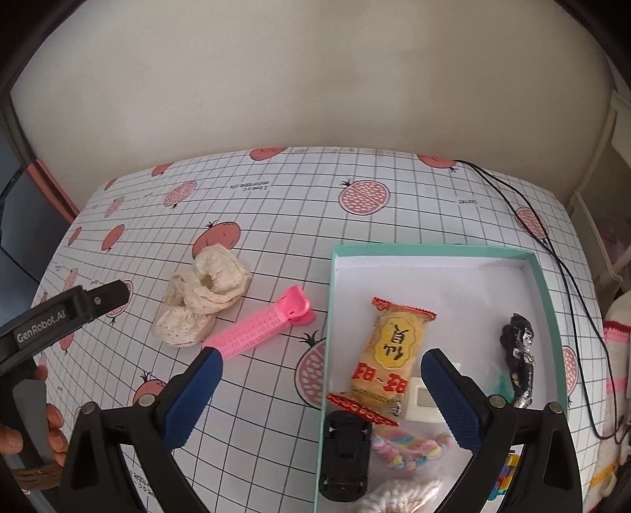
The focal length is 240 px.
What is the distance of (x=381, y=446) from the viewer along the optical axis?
14.4 centimetres

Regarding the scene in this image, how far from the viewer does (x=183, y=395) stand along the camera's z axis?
69 mm

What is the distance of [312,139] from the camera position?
426 mm

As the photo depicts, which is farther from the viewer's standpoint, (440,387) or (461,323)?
(461,323)

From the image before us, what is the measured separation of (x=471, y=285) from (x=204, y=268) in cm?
27.9

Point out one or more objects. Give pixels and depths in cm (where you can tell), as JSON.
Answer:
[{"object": "yellow snack packet", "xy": [389, 355], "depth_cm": 16.6}, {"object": "teal box", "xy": [544, 289]}, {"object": "worktop", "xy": [276, 221], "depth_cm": 29.6}, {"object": "cream lace scrunchie", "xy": [203, 304]}, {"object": "pink hair clip", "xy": [262, 328], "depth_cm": 20.0}, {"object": "black toy car", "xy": [347, 454], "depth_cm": 13.8}]

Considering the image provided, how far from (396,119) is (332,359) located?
1.317 ft

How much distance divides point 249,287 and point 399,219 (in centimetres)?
18.9

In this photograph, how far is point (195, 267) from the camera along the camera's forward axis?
236mm

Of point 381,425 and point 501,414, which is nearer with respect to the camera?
point 501,414

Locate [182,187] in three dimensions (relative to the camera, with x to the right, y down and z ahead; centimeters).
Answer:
(-25.9, -17.2, 38.2)

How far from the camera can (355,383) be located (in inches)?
6.21

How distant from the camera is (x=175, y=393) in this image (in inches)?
2.66

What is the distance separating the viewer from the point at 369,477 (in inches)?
5.65

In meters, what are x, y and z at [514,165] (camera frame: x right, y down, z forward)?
(0.383, -0.223, 0.323)

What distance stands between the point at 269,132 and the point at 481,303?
0.476m

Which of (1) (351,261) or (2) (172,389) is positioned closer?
(2) (172,389)

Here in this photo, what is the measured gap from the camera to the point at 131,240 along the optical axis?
1.092 ft
